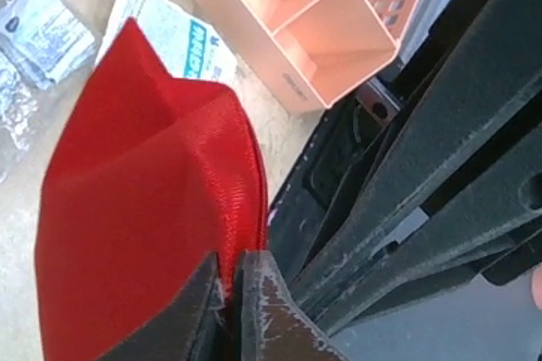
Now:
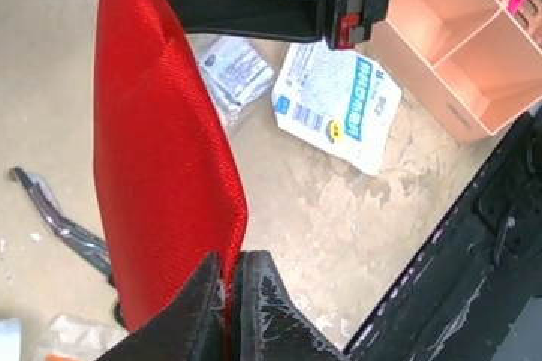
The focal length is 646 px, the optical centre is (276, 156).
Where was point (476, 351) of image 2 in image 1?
hidden
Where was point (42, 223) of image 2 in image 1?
out of view
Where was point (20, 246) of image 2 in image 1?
out of view
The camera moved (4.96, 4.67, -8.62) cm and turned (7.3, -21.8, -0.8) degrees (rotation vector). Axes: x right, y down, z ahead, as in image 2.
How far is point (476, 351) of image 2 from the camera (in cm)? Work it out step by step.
In image 1: hidden, so can't triangulate
Depth: about 56.3 cm
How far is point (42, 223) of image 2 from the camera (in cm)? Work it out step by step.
In image 1: out of view, so can't triangulate
Depth: about 44.2 cm
